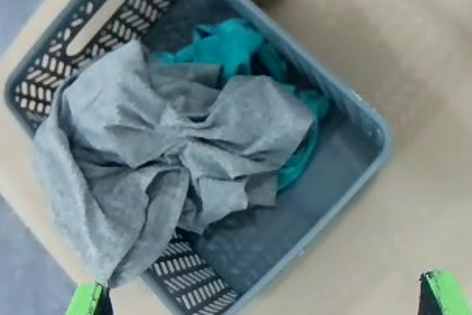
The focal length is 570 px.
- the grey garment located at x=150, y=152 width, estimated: 21.6cm
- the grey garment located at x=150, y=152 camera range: 45.4cm
